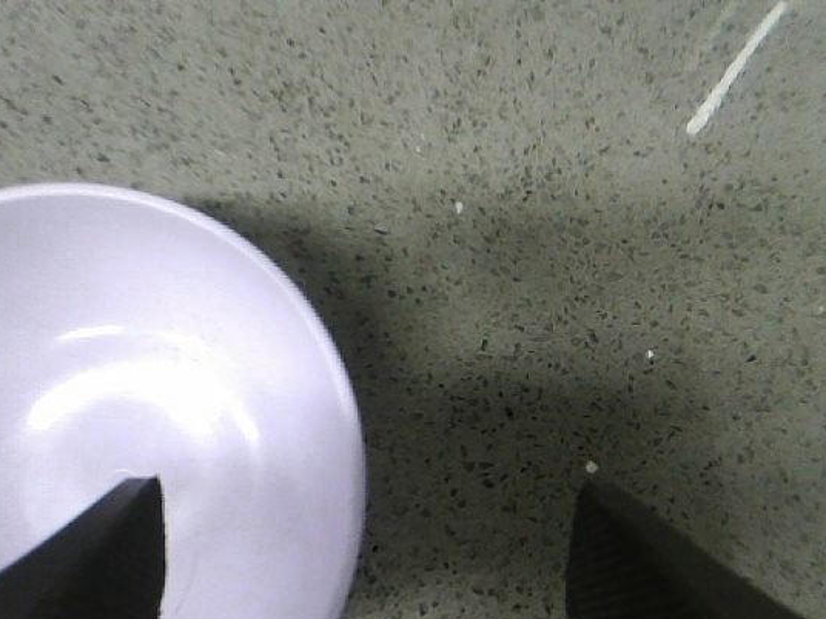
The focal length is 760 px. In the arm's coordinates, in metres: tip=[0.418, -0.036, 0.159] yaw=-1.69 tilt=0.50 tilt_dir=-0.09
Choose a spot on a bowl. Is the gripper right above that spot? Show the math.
Bowl: pixel (85, 337)
Where the gripper would land: (373, 513)
Offset right in the image ≈ -0.079 m
Offset up in the image ≈ 0.043 m
Image right, in the arm's axes = (cos(yaw), sin(yaw)) = (cos(-1.69), sin(-1.69)) = (-0.119, -0.993)
Image up, in the arm's axes = (-sin(yaw), cos(yaw)) = (0.993, -0.119)
Move = offset right × image right + offset up × image up = -0.079 × (-0.119, -0.993) + 0.043 × (0.993, -0.119) = (0.052, 0.073) m
Target = tip + move = (0.418, -0.036) + (0.052, 0.073) = (0.470, 0.037) m
Length of the move = √(0.052² + 0.073²) = 0.090 m
Lined up (within 0.02 m)? 0.090 ≥ 0.02, so no
